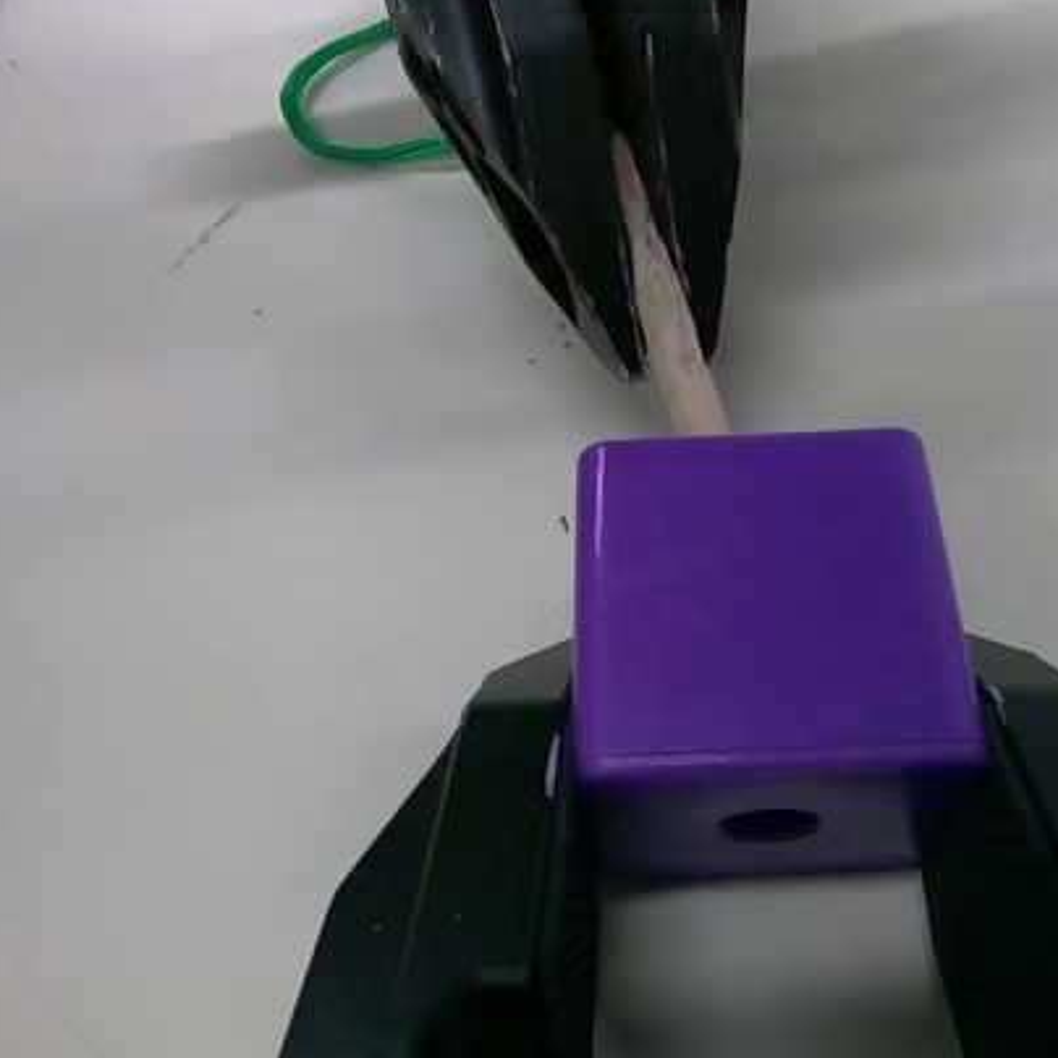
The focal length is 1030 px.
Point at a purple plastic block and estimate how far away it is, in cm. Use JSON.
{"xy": [773, 684], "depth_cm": 7.1}
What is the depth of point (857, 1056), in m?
0.083
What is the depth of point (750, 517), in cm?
7.8
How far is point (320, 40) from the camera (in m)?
0.169
